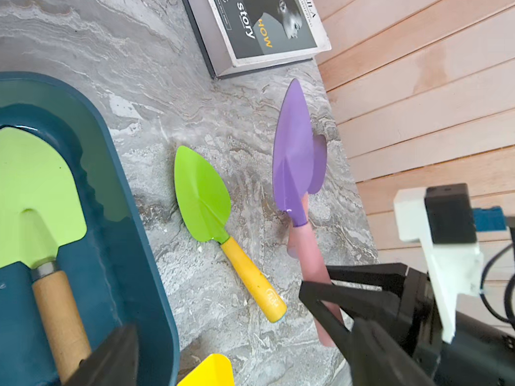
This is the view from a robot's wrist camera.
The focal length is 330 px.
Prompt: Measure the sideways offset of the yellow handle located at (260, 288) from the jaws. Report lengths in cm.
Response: right: 1.8 cm

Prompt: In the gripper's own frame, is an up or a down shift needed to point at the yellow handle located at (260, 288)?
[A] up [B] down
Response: B

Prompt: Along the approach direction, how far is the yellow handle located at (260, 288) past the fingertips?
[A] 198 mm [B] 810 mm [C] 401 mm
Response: A

